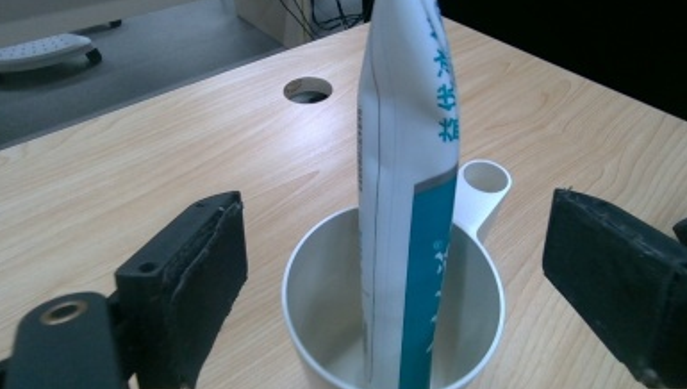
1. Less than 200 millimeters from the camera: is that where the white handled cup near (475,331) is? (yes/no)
yes
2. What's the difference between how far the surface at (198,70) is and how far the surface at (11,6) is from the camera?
about 558 millimeters
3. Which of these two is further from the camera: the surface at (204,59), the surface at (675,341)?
the surface at (204,59)
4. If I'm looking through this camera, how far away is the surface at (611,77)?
about 683 millimeters
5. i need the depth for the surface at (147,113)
about 366 millimeters
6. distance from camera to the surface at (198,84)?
about 399 millimeters
